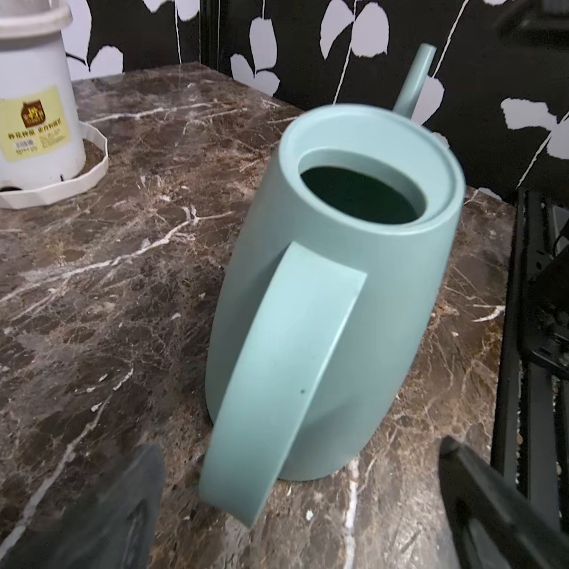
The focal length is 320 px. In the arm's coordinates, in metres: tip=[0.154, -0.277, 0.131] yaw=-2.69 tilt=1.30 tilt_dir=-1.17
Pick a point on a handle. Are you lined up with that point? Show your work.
Handle: pixel (287, 375)
Where the gripper would land if lowered straight down: (259, 544)
Error right in the image ≈ -0.007 m, after correcting for the viewing angle (in raw pixels, the point is right of the landing spot)
Error up in the image ≈ 0.015 m
Image right, in the arm's axes = (cos(yaw), sin(yaw)) = (cos(-2.69), sin(-2.69)) = (-0.900, -0.436)
Image up, in the arm's axes = (-sin(yaw), cos(yaw)) = (0.436, -0.900)
Move = error right * image right + error up * image up = -0.007 * (-0.900, -0.436) + 0.015 * (0.436, -0.900) = (0.013, -0.010) m
New position = tip + move = (0.154, -0.277) + (0.013, -0.010) = (0.167, -0.287) m
Length of the move = sqrt(0.013^2 + (-0.010)^2) = 0.016 m
Lined up (within 0.02 m)? 0.016 < 0.02, so yes
